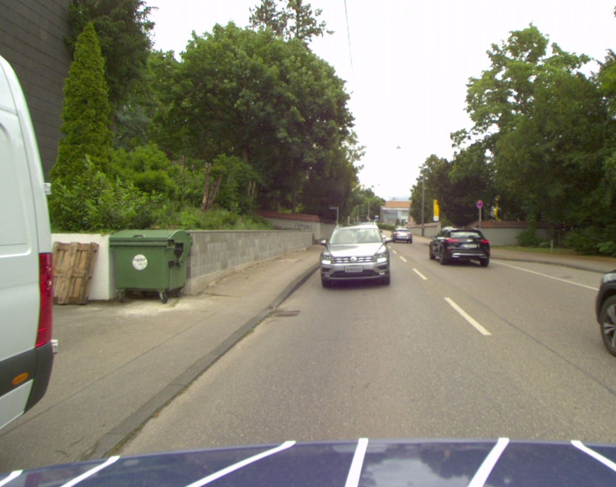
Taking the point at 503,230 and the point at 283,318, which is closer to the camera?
the point at 283,318

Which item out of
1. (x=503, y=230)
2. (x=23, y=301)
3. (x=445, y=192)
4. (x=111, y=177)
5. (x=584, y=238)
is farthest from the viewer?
(x=445, y=192)

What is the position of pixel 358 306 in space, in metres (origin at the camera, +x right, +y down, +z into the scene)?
(1.10, 1.35, 8.81)

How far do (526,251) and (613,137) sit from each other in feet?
26.4

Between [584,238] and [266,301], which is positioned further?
[584,238]

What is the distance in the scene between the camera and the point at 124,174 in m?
12.1

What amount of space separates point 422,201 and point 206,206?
177 ft

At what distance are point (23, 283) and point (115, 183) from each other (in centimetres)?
829

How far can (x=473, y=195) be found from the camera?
3146 cm

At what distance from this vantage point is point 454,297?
29.2ft

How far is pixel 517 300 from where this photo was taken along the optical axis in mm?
8470

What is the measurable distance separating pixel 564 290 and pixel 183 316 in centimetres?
919

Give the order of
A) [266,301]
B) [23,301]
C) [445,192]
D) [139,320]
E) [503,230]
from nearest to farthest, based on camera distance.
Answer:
[23,301], [139,320], [266,301], [503,230], [445,192]

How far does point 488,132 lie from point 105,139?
82.9ft

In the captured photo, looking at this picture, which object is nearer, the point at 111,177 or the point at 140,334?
the point at 140,334

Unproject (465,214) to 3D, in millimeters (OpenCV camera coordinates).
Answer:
(13024, -2404, 32817)

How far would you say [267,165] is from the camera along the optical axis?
26.9 m

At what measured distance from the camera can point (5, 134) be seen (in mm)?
2679

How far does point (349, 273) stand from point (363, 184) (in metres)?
39.3

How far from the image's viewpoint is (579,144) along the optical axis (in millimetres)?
19577

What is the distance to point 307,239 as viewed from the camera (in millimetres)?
27728

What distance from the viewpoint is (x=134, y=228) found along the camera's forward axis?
1133cm

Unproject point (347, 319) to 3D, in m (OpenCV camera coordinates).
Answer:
(0.75, 1.39, 7.60)
